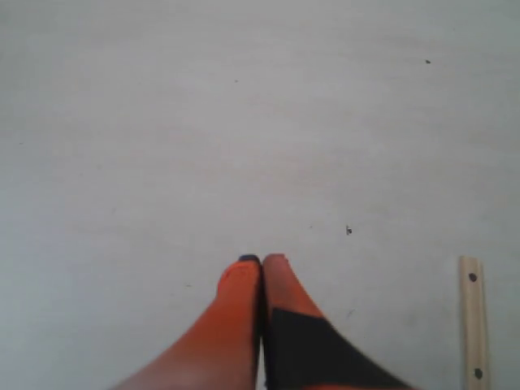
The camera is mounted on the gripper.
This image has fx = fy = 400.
Tell me the distance between the holed stick at (x=474, y=320) and the surface at (x=258, y=211).
199 mm
What's the straight distance from the surface at (x=439, y=327) over to the surface at (x=197, y=264)?
203 mm
What's the camera depth reading for the holed stick at (x=474, y=320)?
332 mm
What's the distance to the surface at (x=161, y=184) from the camera position?
338 mm
